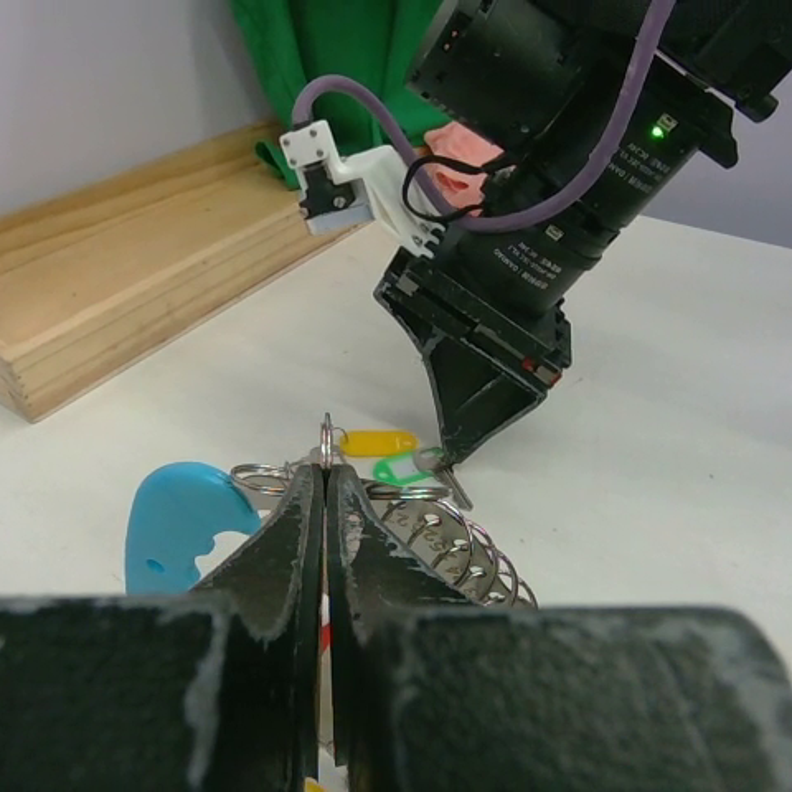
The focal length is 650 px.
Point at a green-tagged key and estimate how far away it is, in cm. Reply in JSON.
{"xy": [390, 466], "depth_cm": 38.8}
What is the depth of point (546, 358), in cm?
30.4
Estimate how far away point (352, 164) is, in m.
0.297
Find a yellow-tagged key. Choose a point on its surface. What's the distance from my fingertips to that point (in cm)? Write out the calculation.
Where the fingertips would meet: at (326, 478), depth: about 14.9 cm
Yellow-tagged key: at (357, 444), depth: about 40.1 cm
Forward = object depth - fingertip depth = 40.1 - 14.9 = 25.2 cm
Right of the fingertips: about 1.5 cm
Down from the fingertips: about 1.2 cm
Distance = sqrt(forward^2 + right^2 + down^2) = sqrt(25.2^2 + 1.5^2 + 1.2^2) = 25.3 cm
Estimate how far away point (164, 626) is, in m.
0.033
